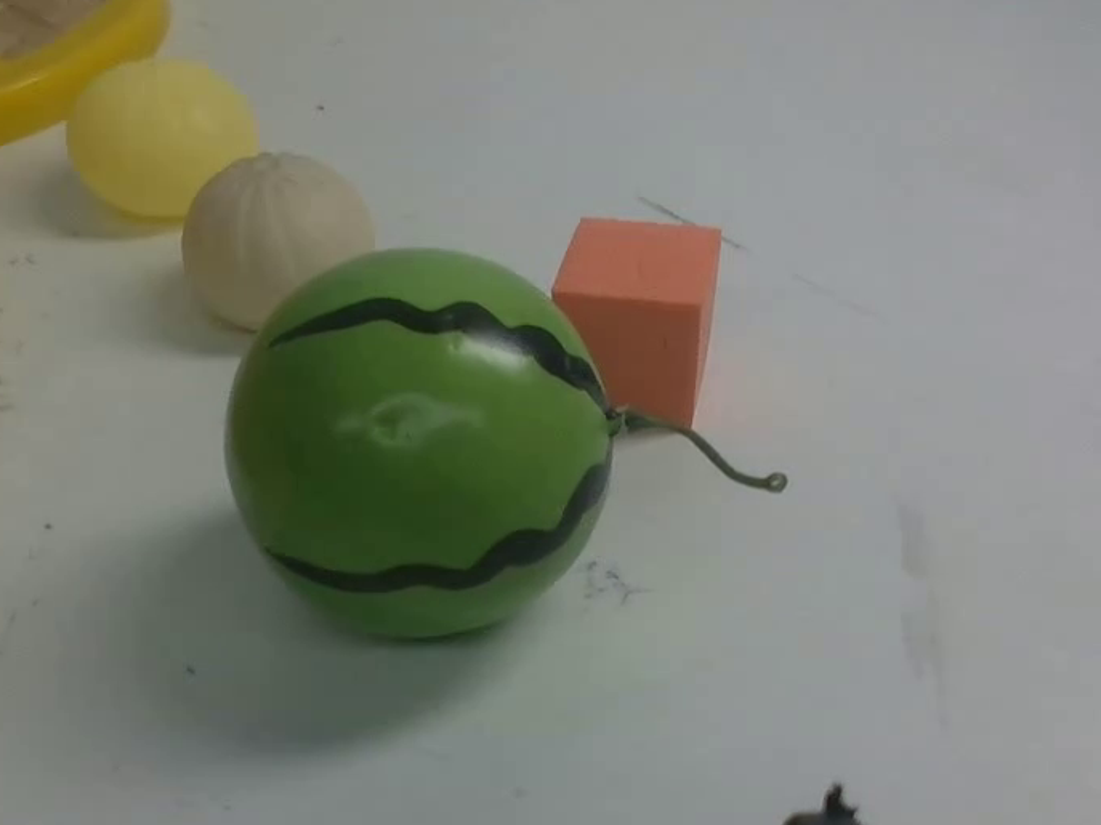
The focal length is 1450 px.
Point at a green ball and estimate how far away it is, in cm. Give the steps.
Pixel: (420, 428)
Endpoints: (306, 282), (531, 598)
Size in pixels = √((531 − 306)² + (598 − 282)²) = 388 px
True size ≈ 7.1 cm
Distance from the camera = focal length × true size ÷ size in pixels = 1450 × 7.1 ÷ 388 = 26.5 cm
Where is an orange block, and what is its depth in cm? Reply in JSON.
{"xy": [633, 292], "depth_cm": 31.7}
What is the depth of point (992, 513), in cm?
31.1
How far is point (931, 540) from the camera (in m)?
0.306
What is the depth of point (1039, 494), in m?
0.314
